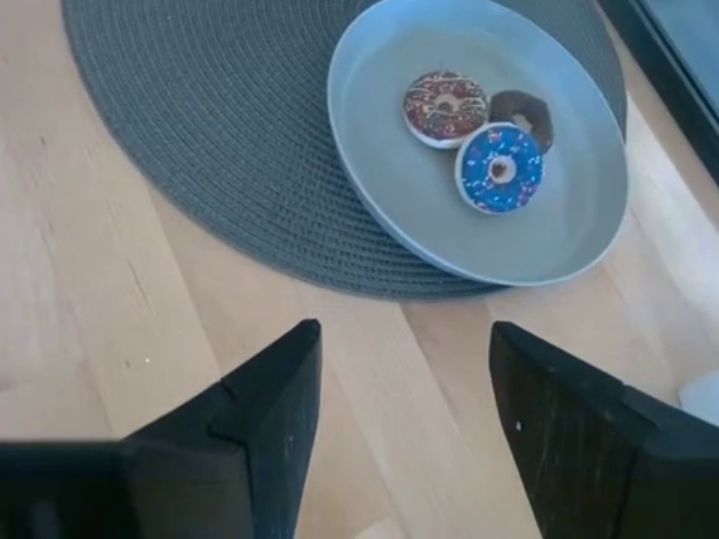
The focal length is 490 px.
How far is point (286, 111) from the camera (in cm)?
26.6
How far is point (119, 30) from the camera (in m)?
0.252
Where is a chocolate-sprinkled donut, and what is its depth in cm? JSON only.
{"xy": [445, 99], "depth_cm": 27.6}
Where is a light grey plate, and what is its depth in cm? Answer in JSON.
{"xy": [528, 247], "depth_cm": 28.0}
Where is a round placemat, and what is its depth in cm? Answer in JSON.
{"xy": [202, 68], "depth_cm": 26.0}
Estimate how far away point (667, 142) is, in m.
0.368
